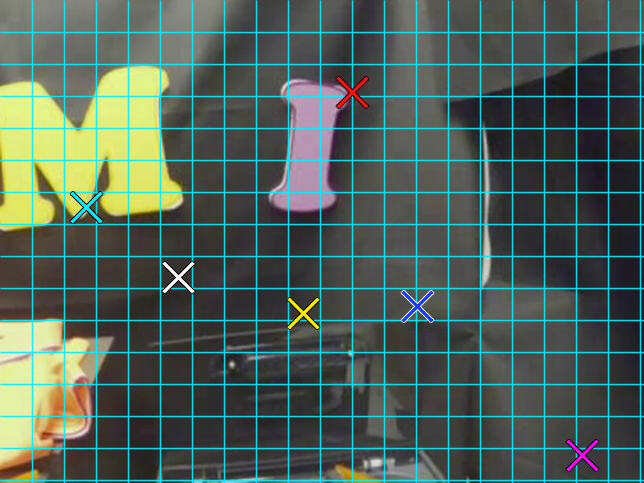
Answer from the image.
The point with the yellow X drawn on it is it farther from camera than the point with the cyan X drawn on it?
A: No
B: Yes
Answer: B
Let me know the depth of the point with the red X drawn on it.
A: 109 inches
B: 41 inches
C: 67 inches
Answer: B
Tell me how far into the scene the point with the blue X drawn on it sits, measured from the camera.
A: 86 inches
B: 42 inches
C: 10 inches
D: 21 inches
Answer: B
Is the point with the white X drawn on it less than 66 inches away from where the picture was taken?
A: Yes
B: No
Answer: A
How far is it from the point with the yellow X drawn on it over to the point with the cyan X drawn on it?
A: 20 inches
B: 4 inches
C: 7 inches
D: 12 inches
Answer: A
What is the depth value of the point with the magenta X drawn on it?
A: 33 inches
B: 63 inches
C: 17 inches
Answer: A
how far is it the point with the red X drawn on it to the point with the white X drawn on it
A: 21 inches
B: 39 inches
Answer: A
